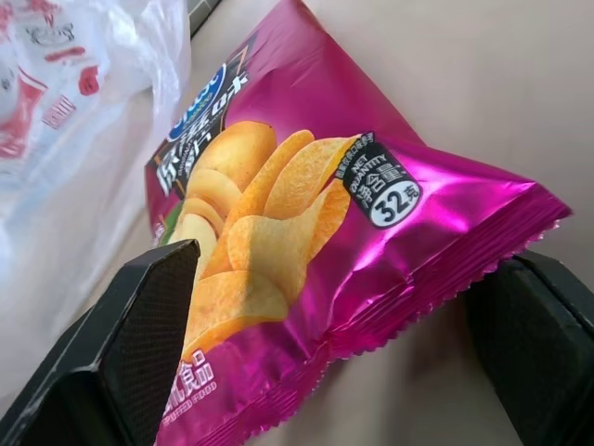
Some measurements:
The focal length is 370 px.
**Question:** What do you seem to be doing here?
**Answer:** I seem to be about to pick up a bag of chips with the gripper.

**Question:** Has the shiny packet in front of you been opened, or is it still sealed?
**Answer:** It looks sealed

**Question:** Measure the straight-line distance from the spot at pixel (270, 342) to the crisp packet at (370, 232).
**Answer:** They're about 3.8 centimeters apart.

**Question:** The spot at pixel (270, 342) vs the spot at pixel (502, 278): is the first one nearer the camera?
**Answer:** No

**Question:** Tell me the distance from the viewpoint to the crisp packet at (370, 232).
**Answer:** That's 7.9 centimeters.

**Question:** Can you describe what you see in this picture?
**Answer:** A shiny magenta bag of potato chips lies on a pale surface between two black gripper fingers, with a white translucent plastic bag with red printing at the upper left.

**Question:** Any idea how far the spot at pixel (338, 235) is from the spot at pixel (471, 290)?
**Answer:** Somewhere around 3.1 centimeters.

